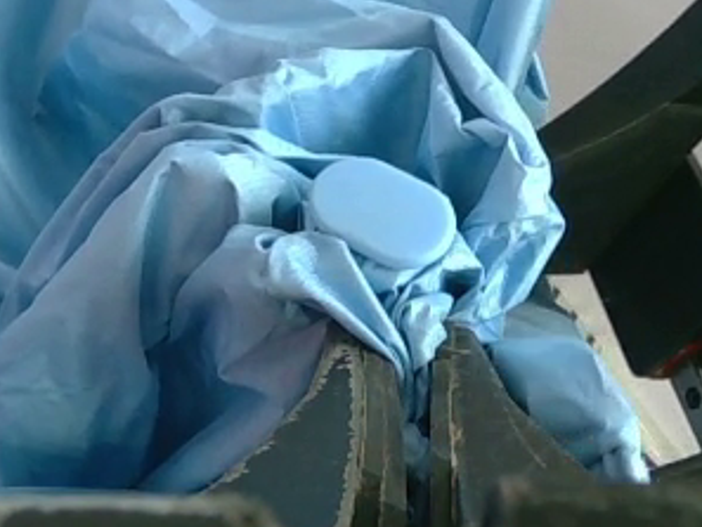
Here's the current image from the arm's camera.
Q: Which of these is closer to the viewer: the surface at x=566, y=362 or the surface at x=176, y=83?
A: the surface at x=566, y=362
Q: Figure out whether the surface at x=329, y=393 or the surface at x=360, y=180 is nearer the camera.
A: the surface at x=329, y=393
Q: depth from camera for the surface at x=98, y=443
Give it in cm. Roughly is fine. Don't use digits.
A: sixteen centimetres
Q: Distance from camera to the surface at x=166, y=296: does it exceed 7 centimetres? Return a boolean.
A: true
